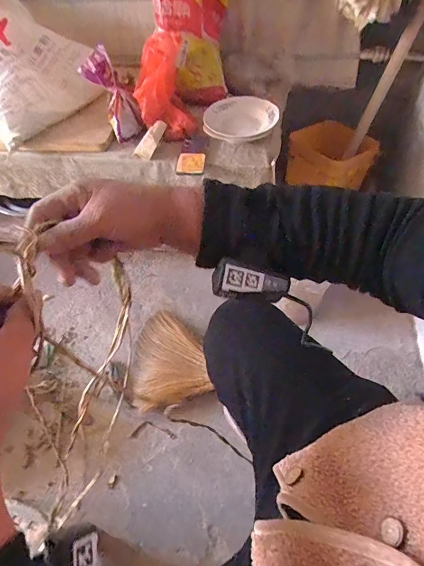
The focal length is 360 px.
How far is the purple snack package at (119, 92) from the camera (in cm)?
111.4
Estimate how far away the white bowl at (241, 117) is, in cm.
108.3
